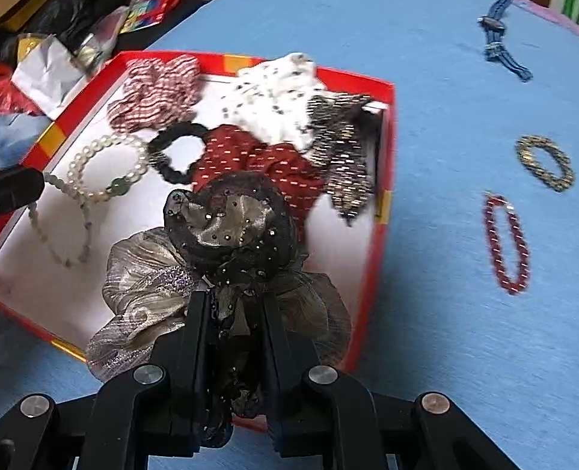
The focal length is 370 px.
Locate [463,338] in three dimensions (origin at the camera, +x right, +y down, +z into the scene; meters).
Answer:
(0.107, 0.063, 0.200)

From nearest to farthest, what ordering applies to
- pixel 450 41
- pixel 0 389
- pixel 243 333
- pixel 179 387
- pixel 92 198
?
pixel 179 387, pixel 243 333, pixel 0 389, pixel 92 198, pixel 450 41

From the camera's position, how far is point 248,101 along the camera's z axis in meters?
0.248

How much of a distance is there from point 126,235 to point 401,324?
0.599 ft

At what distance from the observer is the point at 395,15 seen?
410mm

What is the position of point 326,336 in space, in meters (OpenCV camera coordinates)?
(0.014, 0.037, 0.132)

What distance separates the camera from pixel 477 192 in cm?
25.8

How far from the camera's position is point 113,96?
0.304 m

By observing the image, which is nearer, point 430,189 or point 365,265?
point 365,265

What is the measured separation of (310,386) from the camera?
80 mm

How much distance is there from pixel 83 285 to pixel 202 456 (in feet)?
0.423

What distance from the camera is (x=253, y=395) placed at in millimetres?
106

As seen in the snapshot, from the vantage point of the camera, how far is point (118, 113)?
0.845 feet

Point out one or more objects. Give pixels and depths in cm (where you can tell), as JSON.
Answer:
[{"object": "black-and-silver gauze scrunchie", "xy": [217, 256], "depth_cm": 12.7}, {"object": "pale bead strand", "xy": [58, 223]}]

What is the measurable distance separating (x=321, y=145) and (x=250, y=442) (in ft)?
0.596

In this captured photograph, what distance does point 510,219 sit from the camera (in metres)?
0.243

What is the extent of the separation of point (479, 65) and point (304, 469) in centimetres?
42.1

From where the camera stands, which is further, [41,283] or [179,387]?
[41,283]
